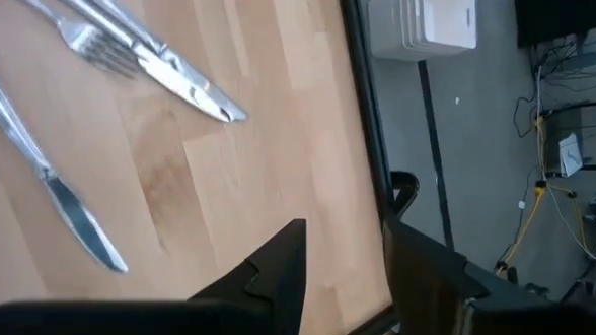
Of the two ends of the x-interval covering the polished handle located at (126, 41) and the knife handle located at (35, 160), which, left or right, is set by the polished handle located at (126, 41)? Right.
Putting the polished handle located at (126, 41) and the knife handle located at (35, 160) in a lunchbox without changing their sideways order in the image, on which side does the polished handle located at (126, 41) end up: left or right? Right.
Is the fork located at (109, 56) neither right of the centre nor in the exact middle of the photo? Yes.
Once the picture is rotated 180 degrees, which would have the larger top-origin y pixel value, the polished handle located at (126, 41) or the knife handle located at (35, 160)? The polished handle.
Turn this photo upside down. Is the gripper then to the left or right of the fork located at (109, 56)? Left.
